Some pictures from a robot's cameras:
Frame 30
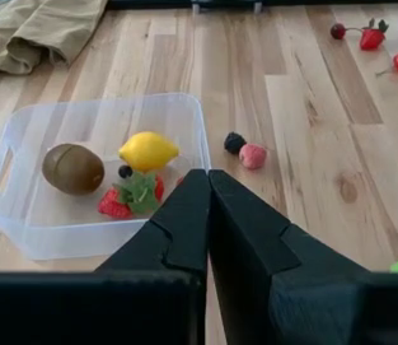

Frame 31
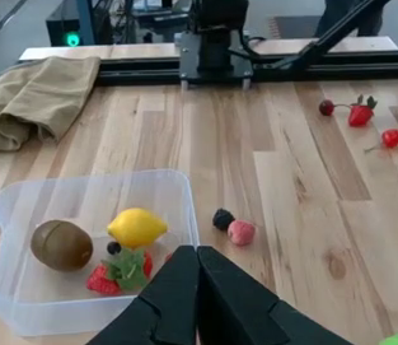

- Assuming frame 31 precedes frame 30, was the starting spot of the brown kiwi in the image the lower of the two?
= yes
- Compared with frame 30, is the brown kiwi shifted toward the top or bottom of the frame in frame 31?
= bottom
